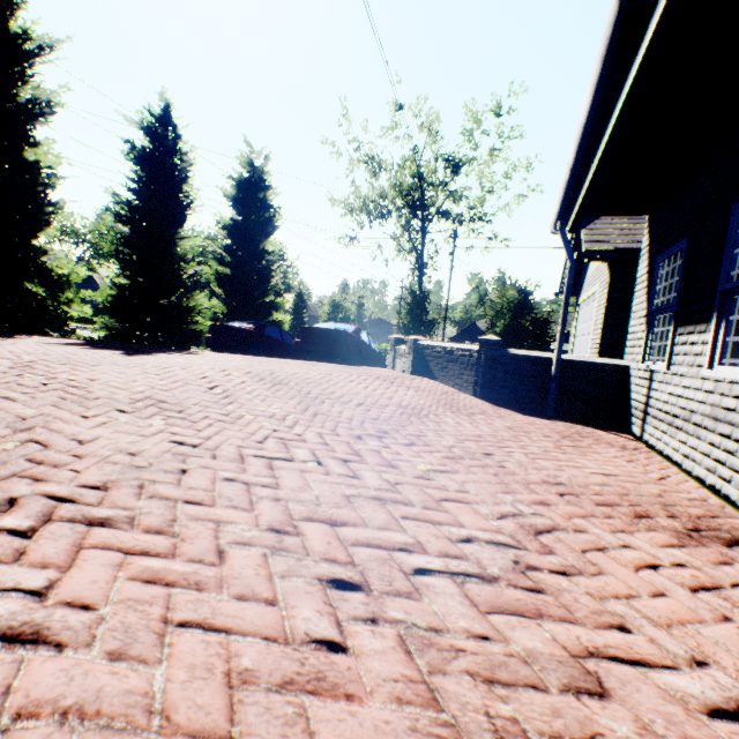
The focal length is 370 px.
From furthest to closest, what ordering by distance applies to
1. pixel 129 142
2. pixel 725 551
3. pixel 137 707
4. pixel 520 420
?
1. pixel 129 142
2. pixel 520 420
3. pixel 725 551
4. pixel 137 707

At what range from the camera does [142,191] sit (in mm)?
14203

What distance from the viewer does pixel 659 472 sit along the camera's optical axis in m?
3.75

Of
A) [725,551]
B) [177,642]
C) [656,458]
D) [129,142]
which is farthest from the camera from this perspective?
[129,142]

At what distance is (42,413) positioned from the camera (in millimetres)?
3166

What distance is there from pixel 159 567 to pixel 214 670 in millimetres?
581

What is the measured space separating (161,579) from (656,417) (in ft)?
18.0

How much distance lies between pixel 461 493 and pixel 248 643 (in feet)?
5.74

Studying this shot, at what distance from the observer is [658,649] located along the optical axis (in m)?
1.41

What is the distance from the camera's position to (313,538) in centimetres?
187

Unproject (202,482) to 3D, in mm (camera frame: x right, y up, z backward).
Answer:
(-1057, -714, -2342)

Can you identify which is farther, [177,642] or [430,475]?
[430,475]

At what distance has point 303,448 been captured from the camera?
3170 millimetres

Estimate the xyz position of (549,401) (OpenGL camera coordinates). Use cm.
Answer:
(306, -54, -630)

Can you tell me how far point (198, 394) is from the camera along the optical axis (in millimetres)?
4434

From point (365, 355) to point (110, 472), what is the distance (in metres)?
9.81

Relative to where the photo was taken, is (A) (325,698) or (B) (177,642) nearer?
(A) (325,698)

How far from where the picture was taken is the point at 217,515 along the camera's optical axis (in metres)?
1.98

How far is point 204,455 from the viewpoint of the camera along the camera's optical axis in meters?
2.77

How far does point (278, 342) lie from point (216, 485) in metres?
12.3

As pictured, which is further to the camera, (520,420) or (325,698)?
(520,420)

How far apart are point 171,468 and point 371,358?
33.5ft

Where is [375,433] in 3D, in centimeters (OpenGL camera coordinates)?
(7, -67, -388)
